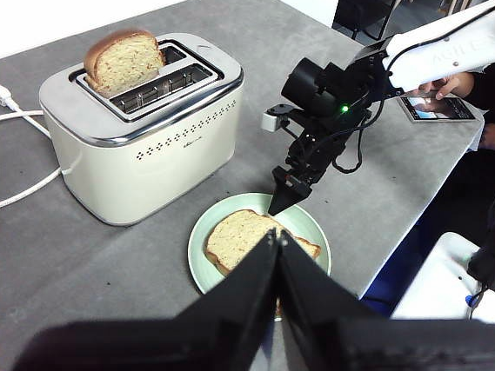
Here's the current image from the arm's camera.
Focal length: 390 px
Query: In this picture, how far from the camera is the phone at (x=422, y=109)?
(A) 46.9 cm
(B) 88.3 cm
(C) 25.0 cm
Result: B
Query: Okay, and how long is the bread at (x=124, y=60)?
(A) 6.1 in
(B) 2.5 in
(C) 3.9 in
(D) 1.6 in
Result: C
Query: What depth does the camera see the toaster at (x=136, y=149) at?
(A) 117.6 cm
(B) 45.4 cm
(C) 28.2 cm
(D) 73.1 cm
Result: B
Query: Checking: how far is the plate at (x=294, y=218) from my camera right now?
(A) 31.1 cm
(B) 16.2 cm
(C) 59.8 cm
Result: C
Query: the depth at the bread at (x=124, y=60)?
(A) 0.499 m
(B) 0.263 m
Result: A
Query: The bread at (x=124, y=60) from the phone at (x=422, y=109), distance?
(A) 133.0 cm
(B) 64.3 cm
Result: B
